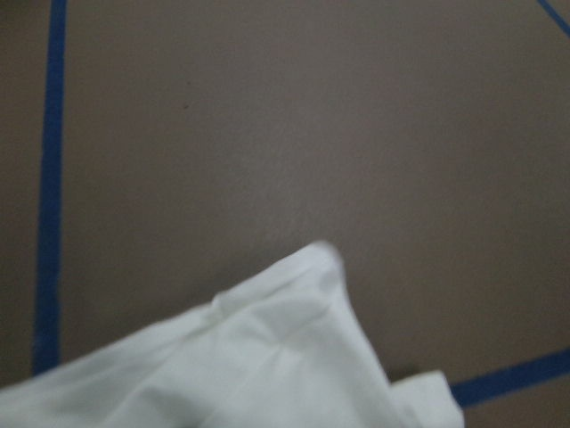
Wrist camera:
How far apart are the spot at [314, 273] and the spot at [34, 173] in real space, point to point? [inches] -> 6.0 in or so.
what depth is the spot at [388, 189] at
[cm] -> Roughly 23.6 cm.
